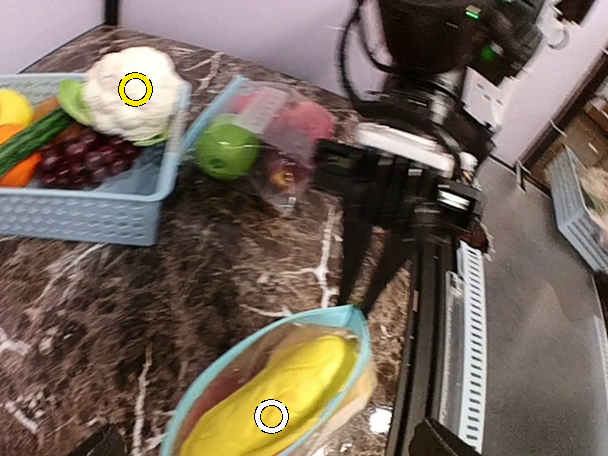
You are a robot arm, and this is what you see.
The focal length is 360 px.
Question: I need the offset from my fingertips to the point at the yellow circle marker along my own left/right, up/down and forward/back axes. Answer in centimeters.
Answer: left by 13.2, up by 10.8, forward by 30.0

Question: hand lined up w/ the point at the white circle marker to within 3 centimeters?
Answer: No.

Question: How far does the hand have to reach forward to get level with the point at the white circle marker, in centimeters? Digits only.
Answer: 6.0

